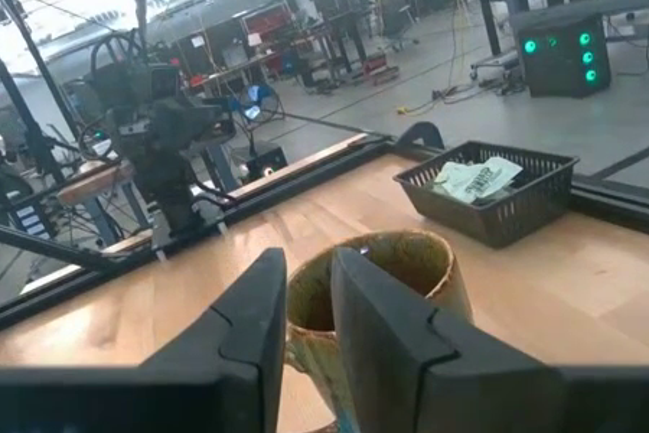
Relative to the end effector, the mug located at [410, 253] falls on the right.
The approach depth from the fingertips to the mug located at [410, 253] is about 16.0cm.
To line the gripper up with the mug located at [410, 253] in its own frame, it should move 7.6cm right and 8.0cm down.
